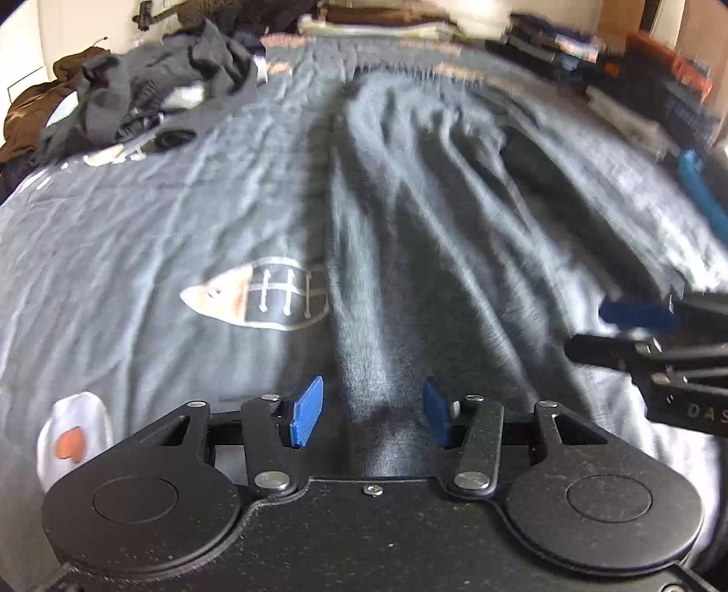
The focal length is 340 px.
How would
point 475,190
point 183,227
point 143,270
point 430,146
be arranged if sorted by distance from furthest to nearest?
point 430,146 → point 475,190 → point 183,227 → point 143,270

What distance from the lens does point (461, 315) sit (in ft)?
0.674

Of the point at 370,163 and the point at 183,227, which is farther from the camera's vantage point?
the point at 370,163

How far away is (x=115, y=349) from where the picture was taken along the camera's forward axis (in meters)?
0.170

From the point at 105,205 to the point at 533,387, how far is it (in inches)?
15.94

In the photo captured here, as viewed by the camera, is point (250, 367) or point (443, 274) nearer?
point (250, 367)

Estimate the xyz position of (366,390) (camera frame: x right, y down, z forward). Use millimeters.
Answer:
(-5, 46, 176)

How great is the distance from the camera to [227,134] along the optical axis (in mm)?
350

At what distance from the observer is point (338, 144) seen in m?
0.311

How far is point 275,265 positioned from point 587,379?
0.221m

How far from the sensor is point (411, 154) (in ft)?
1.069

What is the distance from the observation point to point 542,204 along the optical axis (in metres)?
0.319

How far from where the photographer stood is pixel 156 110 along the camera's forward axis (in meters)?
0.370

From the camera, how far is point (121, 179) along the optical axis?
0.286m

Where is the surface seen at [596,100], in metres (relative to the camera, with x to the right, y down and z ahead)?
(0.587, -0.533, 0.644)

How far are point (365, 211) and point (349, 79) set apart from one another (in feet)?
1.448

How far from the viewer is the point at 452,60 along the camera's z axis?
81.9 centimetres

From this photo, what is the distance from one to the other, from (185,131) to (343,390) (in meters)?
0.345

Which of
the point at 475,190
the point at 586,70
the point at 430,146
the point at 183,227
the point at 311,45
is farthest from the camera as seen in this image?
the point at 311,45

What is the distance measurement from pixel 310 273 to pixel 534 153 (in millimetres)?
292

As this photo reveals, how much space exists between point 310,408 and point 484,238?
203 mm

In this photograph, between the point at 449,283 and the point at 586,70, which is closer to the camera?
the point at 449,283

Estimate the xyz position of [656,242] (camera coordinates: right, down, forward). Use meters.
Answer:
(0.345, -0.073, 0.308)
